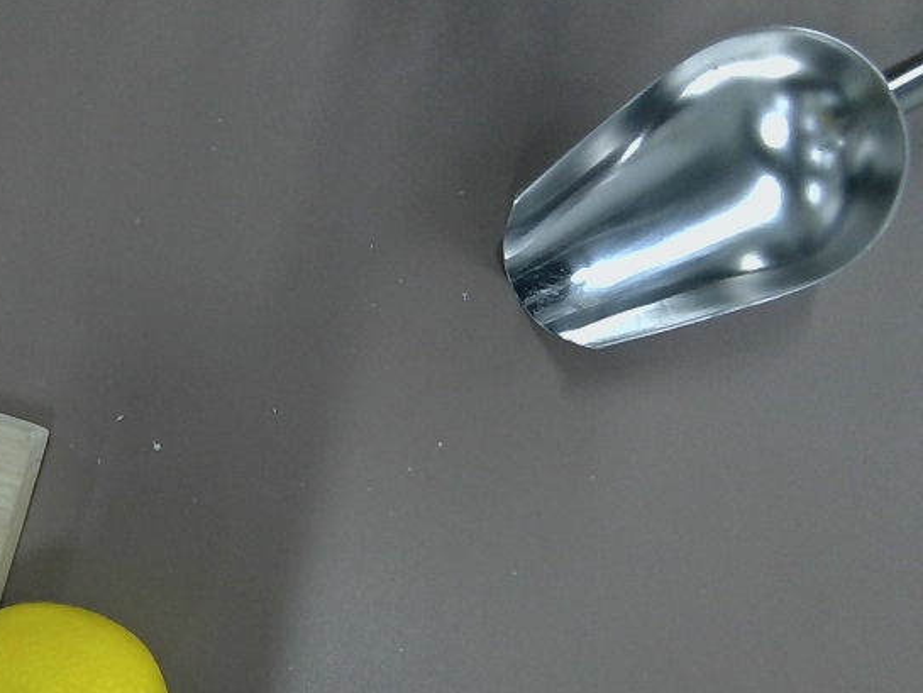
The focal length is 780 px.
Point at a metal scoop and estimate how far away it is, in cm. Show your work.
Position in the image: (701, 187)
Opposite edges: (676, 67), (766, 300)
Apparent size = √((766 - 676)² + (300 - 67)²) = 250 px
Real size ≈ 9.4 cm
Depth = focal length · real size / apparent size = 780 · 9.4 / 250 = 29.3 cm
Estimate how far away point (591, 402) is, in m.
0.330
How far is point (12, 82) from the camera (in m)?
0.332
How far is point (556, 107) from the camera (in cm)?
33.0
